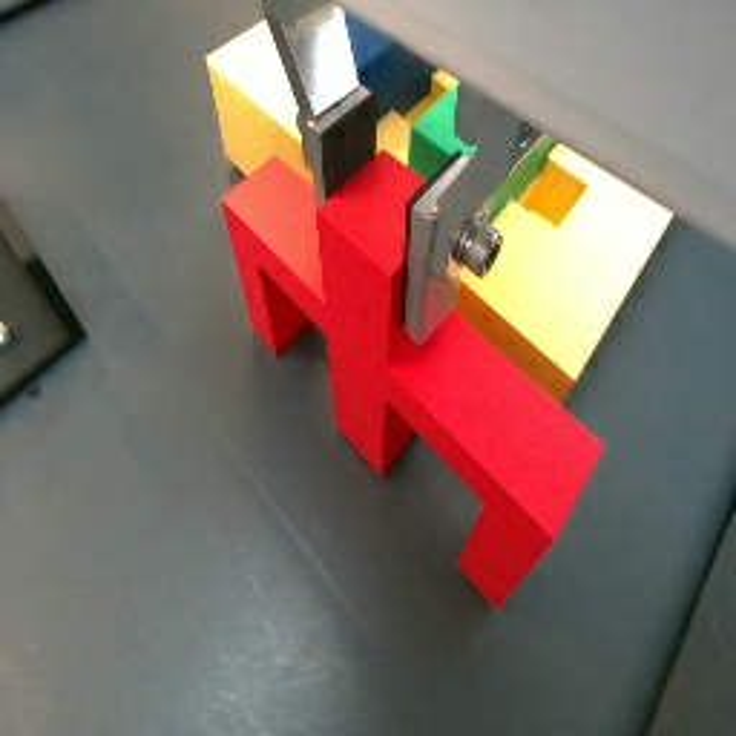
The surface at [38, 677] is zero inches above the table.
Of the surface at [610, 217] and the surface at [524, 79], the surface at [524, 79] is higher.
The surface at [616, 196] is two inches above the table.
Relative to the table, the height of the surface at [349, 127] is four inches.
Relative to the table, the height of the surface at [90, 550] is zero inches.
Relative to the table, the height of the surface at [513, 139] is five inches.
